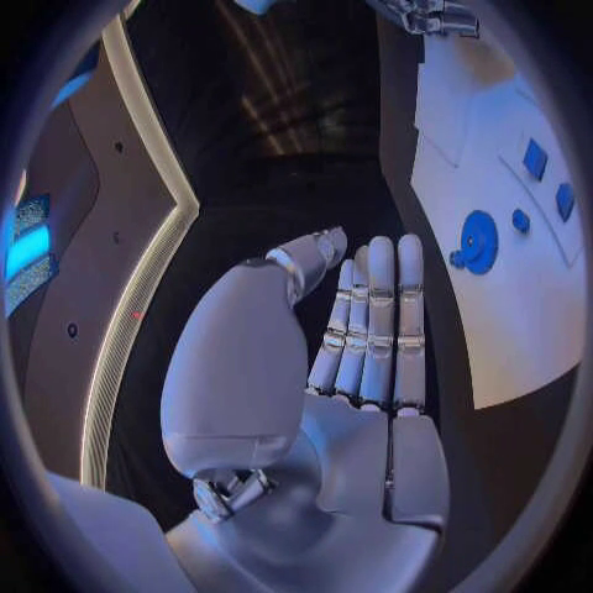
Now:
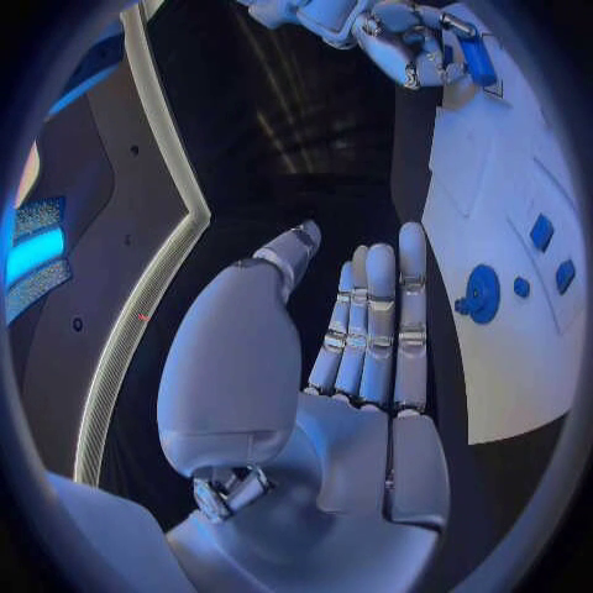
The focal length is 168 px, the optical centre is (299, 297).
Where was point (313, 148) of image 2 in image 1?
[300, 127]
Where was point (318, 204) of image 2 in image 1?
[307, 183]
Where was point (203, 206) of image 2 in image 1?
[191, 197]
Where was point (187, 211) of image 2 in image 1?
[175, 204]
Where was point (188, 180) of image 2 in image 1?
[175, 173]
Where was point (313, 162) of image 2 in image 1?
[301, 141]
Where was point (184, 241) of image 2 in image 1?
[174, 234]
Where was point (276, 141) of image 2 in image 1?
[261, 123]
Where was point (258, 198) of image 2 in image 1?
[247, 183]
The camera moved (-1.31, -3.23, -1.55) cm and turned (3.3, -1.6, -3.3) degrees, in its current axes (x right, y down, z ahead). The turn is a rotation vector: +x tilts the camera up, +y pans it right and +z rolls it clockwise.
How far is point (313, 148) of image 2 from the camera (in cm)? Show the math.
Match in image 1: (300, 127)
Lens distortion: too large to triangulate
Depth ~ 82.1 cm
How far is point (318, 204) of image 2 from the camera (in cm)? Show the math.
Match in image 1: (307, 183)
Lens distortion: too large to triangulate
Depth ~ 95.2 cm
